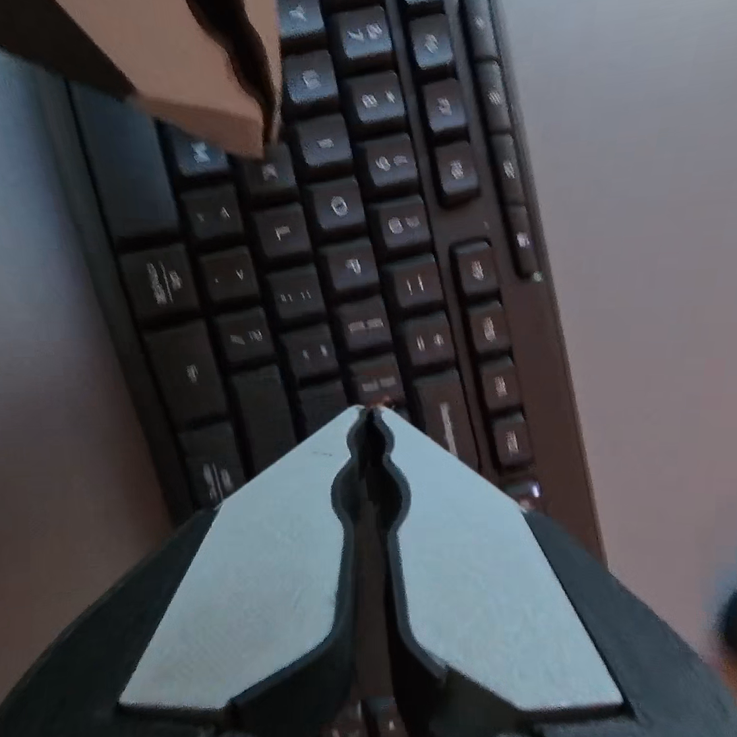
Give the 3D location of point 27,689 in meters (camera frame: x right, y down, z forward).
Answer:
(-0.042, 0.040, 0.060)

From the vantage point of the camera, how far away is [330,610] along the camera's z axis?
2.81 inches

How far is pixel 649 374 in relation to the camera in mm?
226

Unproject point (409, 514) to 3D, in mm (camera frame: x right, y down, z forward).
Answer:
(8, 28, 93)

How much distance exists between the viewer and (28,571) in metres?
0.17

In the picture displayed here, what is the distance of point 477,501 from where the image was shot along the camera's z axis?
0.10 m

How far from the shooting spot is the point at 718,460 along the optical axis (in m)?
0.23

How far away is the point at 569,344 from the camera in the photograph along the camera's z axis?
22.1 centimetres

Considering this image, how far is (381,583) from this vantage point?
0.17 metres

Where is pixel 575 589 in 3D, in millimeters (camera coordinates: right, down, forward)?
(32, 34, 75)

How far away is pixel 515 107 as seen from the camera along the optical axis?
19.0 cm

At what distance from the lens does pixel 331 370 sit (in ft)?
0.57
